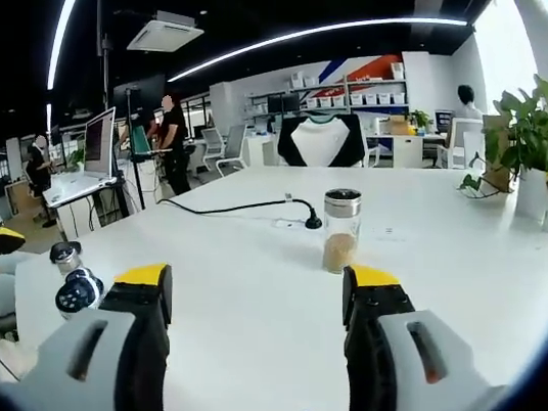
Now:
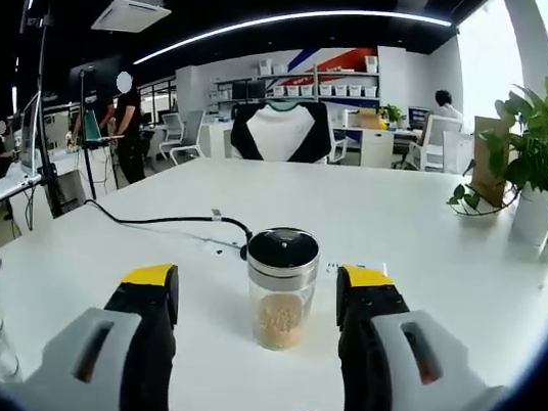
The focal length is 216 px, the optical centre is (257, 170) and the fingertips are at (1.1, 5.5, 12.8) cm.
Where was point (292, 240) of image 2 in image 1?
[349, 192]
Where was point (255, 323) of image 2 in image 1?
[324, 256]
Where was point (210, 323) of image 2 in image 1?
[286, 265]
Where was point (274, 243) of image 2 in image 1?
[341, 193]
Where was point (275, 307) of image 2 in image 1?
[337, 242]
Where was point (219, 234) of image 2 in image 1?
[287, 214]
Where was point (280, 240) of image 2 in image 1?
[341, 192]
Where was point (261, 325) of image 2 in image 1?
[328, 257]
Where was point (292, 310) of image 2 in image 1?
[348, 241]
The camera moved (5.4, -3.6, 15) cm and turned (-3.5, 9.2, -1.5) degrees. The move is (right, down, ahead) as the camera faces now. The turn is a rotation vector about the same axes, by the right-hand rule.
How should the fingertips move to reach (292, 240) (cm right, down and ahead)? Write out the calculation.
Same point in image 1: (349, 192)
Lens distortion: small
Corrected for the turn = (349, 192) rotated by (3.5, -9.2, 1.5) degrees = (310, 180)
Parallax in y = 180 - 240 = -60 px
Pixels from centre = 180 - 170 = 10 px
Depth = (focal length * move down - pixels from centre * move ahead) / parallax = (216 * (-3.6) - 10 * 15) / (-60) = (-777.6 - 150) / (-60) = -927.6 / (-60) = 15.5 cm
Right of the camera ~ 2.7 cm
Down from the camera ~ 5.3 cm
From the fingertips = (right, down, depth) - fingertips = (2.7, 5.3, 15.5) - (1.1, 5.5, 12.8) = (1.6, -0.2, 2.7) cm
If I closed now, would that point be between the fingertips? no
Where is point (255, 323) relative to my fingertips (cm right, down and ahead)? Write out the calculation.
Same point in image 1: (324, 256)
Lens distortion: too large to triangulate
Depth by eye ~ 16.0 cm
Right of the camera ~ -0.2 cm
Down from the camera ~ 13.9 cm
From the fingertips = (right, down, depth) - fingertips = (-0.2, 13.9, 16.0) - (1.1, 5.5, 12.8) = (-1.3, 8.4, 3.2) cm
If I closed now, would that point be between the fingertips? no
